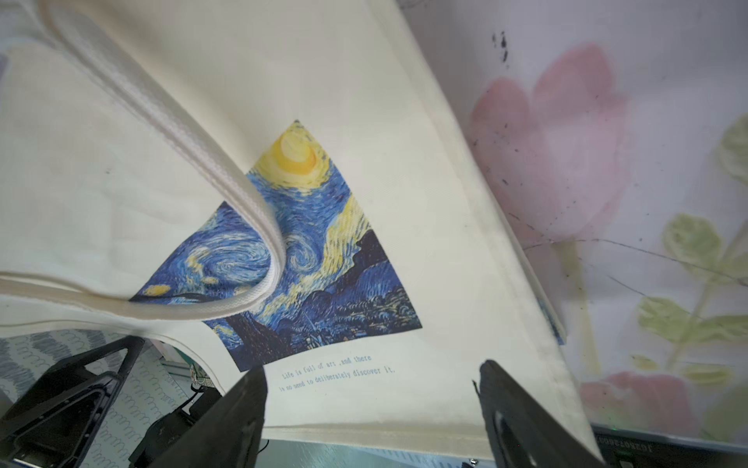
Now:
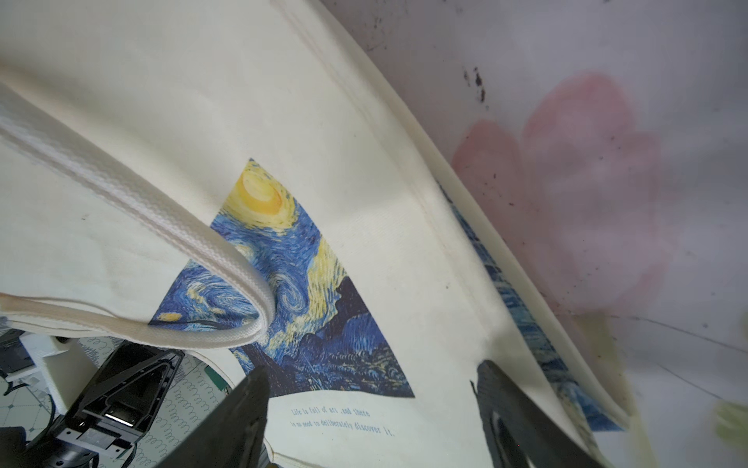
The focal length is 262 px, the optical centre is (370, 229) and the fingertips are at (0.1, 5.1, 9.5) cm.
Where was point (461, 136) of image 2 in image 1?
[482, 90]
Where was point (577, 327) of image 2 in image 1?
[554, 253]
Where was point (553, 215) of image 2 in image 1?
[547, 159]
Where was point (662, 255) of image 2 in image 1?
[621, 188]
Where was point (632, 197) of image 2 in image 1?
[605, 143]
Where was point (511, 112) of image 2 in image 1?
[526, 71]
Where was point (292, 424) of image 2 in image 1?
[281, 389]
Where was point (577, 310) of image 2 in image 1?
[556, 238]
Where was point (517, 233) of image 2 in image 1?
[518, 175]
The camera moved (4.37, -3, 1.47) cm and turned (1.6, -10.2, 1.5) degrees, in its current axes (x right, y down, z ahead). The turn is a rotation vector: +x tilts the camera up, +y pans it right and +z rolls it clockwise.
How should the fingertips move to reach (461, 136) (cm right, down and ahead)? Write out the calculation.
Match in image 1: (482, 90)
Lens distortion: small
Without the rotation = (482, 90) rotated by (-1.6, 10.2, -1.5) degrees = (536, 82)
Parallax in x = 536 - 461 = 75 px
Pixels from centre = 536 - 370 = 166 px
Depth = (focal length * move right - pixels from centre * move ahead) / parallax = (262 * 4.37 - 166 * 1.47) / 75 = (1144.94 - 244.02) / 75 = 900.92 / 75 = 12.0 cm
Right of the camera ≈ 4.1 cm
Down from the camera ≈ -3.9 cm
From the fingertips = (right, down, depth) - fingertips = (4.1, -3.9, 12.0) - (0.1, 5.1, 9.5) = (4.0, -9.0, 2.5) cm
Is that point where the fingertips would close? no
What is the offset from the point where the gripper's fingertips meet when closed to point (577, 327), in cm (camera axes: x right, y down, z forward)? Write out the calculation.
Match in image 1: (554, 253)
Lens distortion: small
Without the rotation = (554, 253) rotated by (-1.6, 10.2, -1.5) degrees = (636, 259)
Parallax in y = 259 - 327 = -68 px
Pixels from centre = 259 - 229 = 30 px
Depth = (focal length * move down - pixels from centre * move ahead) / parallax = (262 * (-3) - 30 * 1.47) / (-68) = (-786 - 44.1) / (-68) = -830.1 / (-68) = 12.2 cm
Right of the camera ≈ 9.7 cm
Down from the camera ≈ 4.3 cm
From the fingertips = (right, down, depth) - fingertips = (9.7, 4.3, 12.2) - (0.1, 5.1, 9.5) = (9.6, -0.8, 2.7) cm
Is that point where the fingertips would close? no
